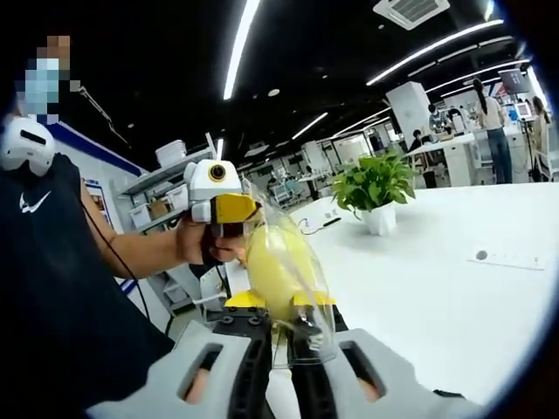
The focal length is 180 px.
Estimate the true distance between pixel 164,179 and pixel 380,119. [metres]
6.386 m
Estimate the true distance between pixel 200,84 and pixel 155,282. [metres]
2.967 m
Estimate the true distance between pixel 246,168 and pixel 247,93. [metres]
3.207 m
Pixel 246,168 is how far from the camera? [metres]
6.036 m
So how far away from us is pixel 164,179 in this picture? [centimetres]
225.0 cm
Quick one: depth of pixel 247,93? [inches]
117.9 in
